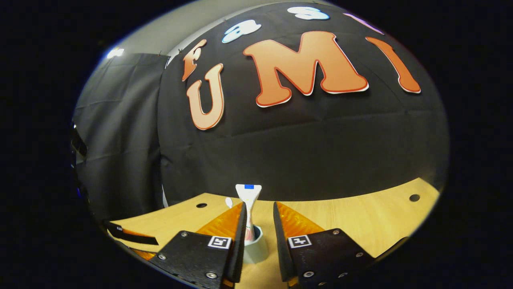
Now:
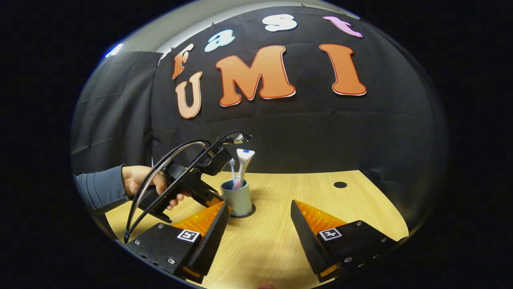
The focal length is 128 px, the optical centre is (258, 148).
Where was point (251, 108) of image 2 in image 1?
[309, 109]
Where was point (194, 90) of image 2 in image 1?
[212, 89]
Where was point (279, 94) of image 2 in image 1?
[349, 87]
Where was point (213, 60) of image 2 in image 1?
[237, 49]
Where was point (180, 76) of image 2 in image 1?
[192, 76]
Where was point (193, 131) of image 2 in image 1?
[214, 147]
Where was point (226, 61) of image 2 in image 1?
[259, 46]
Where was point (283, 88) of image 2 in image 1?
[353, 79]
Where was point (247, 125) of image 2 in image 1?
[305, 136]
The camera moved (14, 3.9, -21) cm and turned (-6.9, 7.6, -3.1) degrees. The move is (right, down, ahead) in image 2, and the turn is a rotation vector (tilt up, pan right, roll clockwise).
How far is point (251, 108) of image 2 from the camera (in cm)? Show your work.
Match in image 1: (309, 109)
Lens distortion: too large to triangulate
Depth by eye ~ 52.9 cm
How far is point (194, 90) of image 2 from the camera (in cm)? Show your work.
Match in image 1: (212, 89)
Lens distortion: too large to triangulate
Depth by eye ~ 60.5 cm
